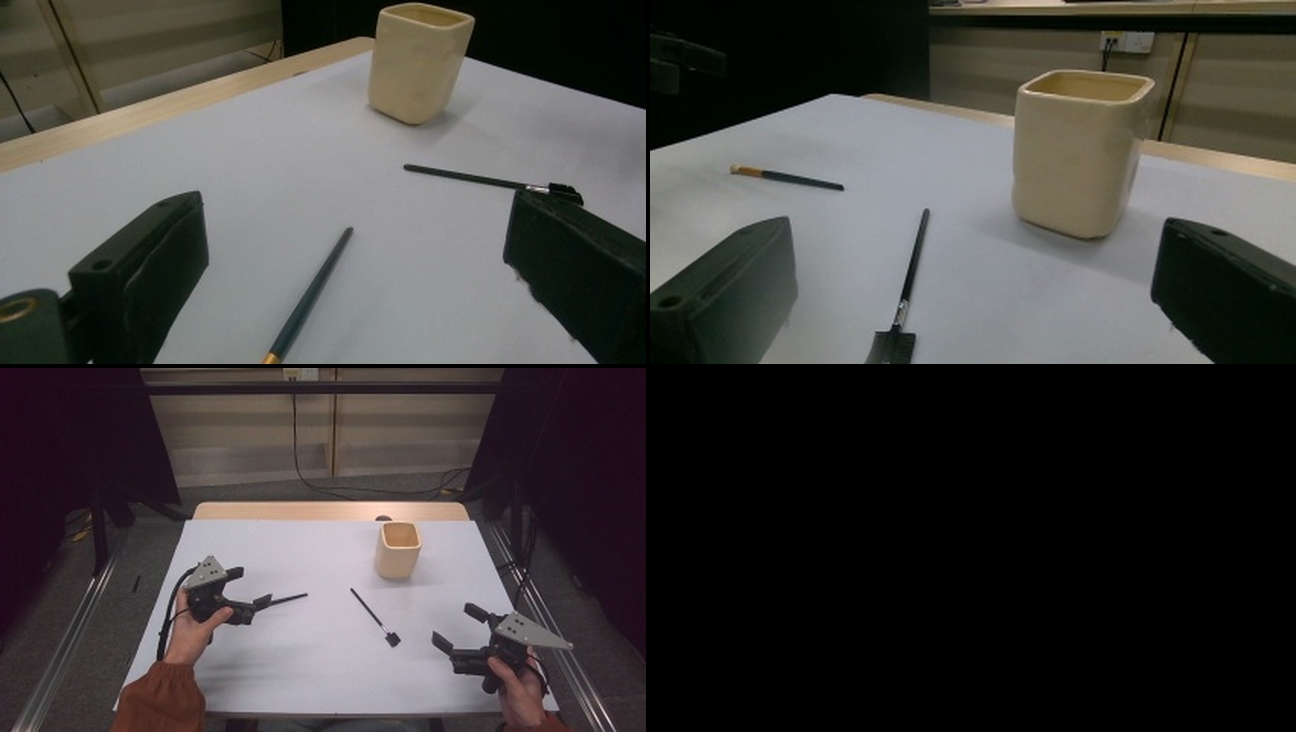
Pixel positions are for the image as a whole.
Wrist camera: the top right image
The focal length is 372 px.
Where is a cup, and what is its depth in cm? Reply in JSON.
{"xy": [1080, 149], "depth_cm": 24.8}
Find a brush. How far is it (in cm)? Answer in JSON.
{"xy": [783, 180], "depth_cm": 40.9}
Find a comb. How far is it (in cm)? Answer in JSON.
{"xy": [908, 284], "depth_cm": 25.4}
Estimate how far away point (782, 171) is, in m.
0.43
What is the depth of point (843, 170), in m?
0.42
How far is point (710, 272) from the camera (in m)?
0.06
